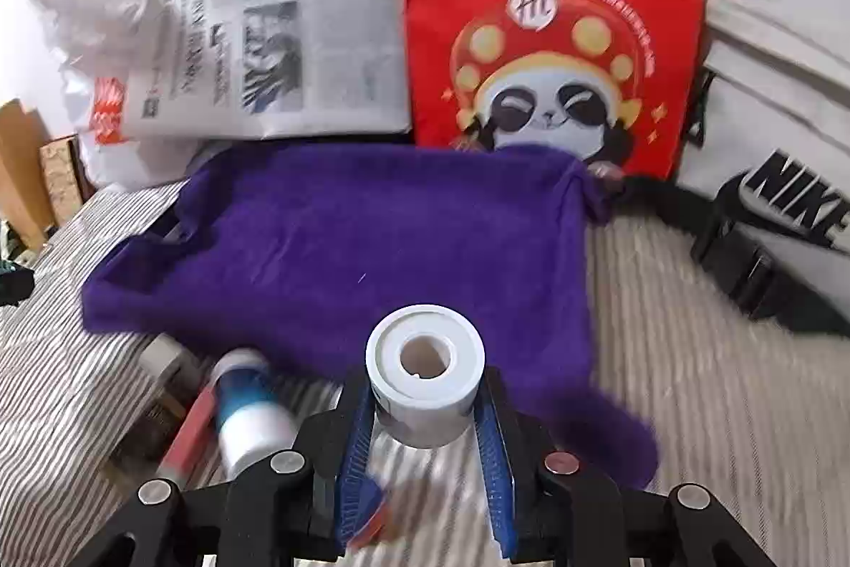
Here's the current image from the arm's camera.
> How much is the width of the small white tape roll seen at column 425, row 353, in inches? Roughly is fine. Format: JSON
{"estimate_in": 1}
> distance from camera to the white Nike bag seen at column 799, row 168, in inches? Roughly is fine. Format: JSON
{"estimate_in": 9}
